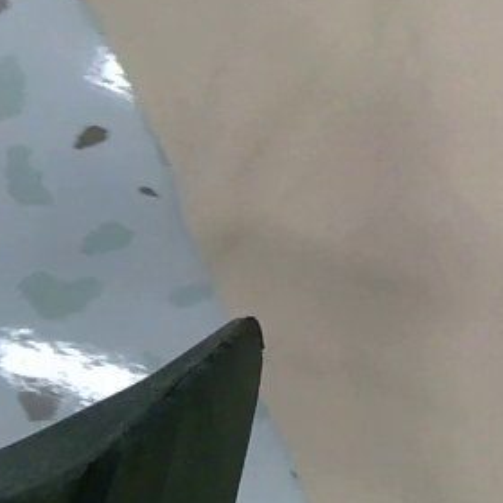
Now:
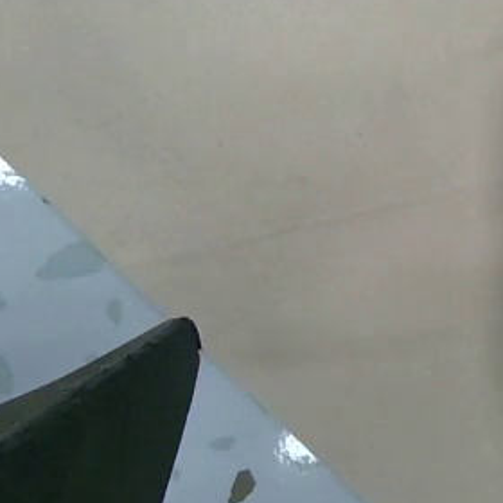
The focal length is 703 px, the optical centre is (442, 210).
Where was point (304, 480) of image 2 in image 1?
out of view
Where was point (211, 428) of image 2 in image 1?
out of view
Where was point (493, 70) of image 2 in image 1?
out of view
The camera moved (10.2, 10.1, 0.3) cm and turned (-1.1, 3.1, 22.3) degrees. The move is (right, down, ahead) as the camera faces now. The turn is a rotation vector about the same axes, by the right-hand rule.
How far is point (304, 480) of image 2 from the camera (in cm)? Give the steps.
In image 1: out of view, so can't triangulate
Estimated depth ~ 24.1 cm
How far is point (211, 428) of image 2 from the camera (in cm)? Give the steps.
In image 1: out of view, so can't triangulate
Estimated depth ~ 23.4 cm
